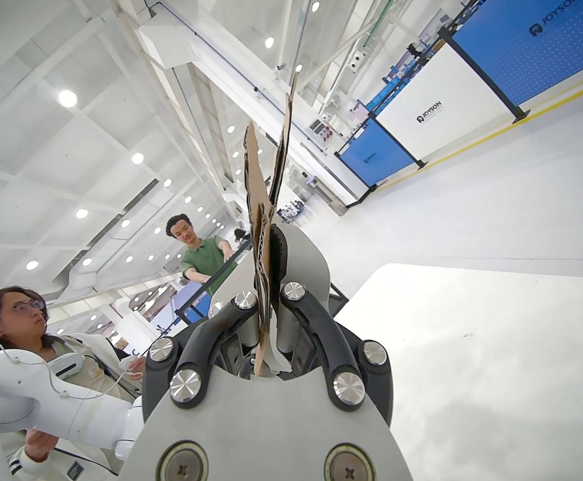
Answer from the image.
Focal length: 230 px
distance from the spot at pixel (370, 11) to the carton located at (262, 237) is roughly 5984 mm
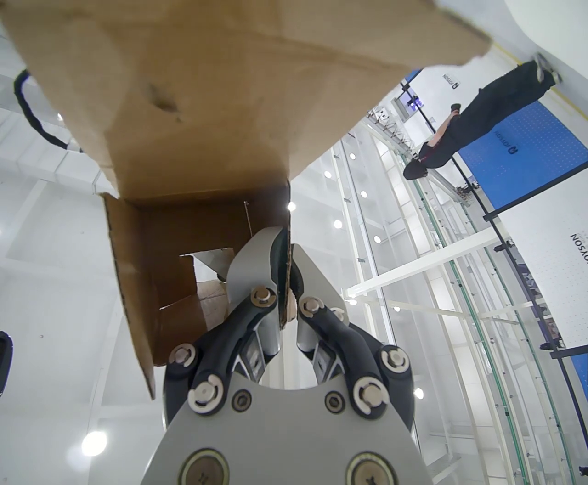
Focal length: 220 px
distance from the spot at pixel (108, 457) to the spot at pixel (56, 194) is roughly 5673 mm
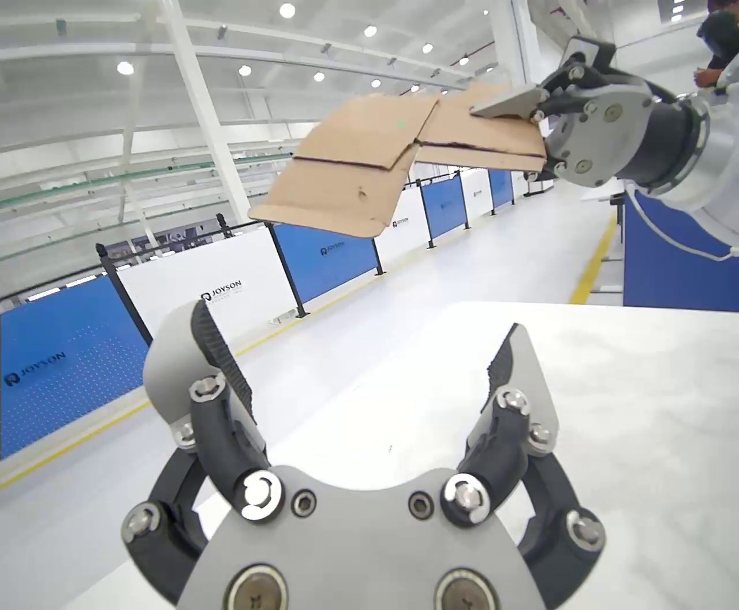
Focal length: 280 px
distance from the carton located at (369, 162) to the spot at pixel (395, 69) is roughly 6835 mm
